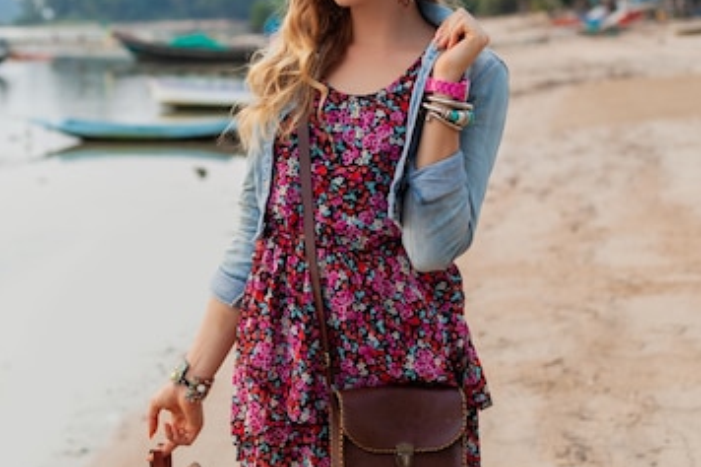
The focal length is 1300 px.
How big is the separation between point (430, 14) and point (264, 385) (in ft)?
2.21

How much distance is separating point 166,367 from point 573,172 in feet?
16.9

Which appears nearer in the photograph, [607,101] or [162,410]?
[162,410]

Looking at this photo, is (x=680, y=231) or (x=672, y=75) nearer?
(x=680, y=231)

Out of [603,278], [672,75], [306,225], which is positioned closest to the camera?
[306,225]

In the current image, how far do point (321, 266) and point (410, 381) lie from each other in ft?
0.74

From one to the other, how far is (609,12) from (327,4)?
44094 mm

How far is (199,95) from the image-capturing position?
26.5 meters

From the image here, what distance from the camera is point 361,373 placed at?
2026 mm

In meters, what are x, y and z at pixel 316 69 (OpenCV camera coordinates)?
(-0.06, -0.27, 2.12)

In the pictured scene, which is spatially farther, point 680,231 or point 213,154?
point 213,154

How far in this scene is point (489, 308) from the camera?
21.5 feet

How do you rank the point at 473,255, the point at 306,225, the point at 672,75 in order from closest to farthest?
the point at 306,225
the point at 473,255
the point at 672,75

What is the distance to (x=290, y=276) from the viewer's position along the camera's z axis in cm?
204

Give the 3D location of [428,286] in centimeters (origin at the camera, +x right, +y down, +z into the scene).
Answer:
(12, 8, 204)

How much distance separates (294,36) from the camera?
2.19 meters

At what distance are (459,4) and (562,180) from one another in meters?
8.52

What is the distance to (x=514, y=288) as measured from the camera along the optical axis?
22.8ft

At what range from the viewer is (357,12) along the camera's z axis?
2165 millimetres

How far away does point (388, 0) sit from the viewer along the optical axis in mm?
2162

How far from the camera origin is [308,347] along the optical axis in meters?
2.01

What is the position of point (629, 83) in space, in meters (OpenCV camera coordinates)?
(3.91, -2.11, 18.51)

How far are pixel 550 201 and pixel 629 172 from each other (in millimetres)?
1009
